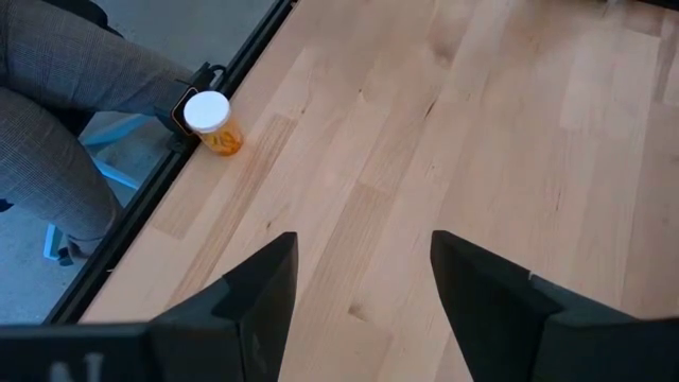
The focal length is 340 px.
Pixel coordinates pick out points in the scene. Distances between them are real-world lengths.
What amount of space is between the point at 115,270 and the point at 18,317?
1.123 m

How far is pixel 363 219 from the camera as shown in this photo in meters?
0.367

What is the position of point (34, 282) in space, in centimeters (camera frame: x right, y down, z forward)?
(-101.1, 32.2, 112.6)

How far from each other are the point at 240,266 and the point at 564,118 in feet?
1.484

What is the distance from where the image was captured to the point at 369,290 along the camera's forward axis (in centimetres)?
33.8

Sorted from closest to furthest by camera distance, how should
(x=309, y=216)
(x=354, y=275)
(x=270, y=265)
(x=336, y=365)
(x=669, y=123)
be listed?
(x=270, y=265) < (x=336, y=365) < (x=354, y=275) < (x=309, y=216) < (x=669, y=123)

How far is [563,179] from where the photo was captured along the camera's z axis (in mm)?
376

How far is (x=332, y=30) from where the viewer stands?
47.4cm

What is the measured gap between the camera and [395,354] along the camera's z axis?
1.031 ft

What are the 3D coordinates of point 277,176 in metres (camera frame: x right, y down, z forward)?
(-0.069, -0.011, 0.390)

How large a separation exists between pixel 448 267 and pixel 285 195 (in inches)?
11.55

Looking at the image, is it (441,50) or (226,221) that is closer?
(226,221)

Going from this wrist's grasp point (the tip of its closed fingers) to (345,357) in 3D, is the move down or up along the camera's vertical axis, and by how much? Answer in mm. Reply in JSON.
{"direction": "down", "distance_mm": 139}

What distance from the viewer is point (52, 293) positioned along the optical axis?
111.0 centimetres

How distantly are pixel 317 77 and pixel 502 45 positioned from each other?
0.251m

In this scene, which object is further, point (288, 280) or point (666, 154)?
point (666, 154)

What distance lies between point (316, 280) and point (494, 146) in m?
0.252

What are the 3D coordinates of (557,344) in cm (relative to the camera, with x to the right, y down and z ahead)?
(3.8, 2.7, 5.8)

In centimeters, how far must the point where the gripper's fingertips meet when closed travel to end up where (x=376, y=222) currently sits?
25.8

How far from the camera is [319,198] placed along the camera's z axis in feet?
1.237

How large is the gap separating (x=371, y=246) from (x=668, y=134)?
37.2 centimetres

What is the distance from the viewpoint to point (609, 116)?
15.94 inches

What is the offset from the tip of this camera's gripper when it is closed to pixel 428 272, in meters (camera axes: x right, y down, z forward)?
(0.080, 0.067, 0.233)

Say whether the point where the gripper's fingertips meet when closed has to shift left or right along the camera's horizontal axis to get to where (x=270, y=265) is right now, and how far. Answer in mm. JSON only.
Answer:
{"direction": "left", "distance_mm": 26}

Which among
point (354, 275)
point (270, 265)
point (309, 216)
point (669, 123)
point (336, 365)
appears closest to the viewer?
point (270, 265)

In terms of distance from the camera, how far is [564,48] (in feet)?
1.465
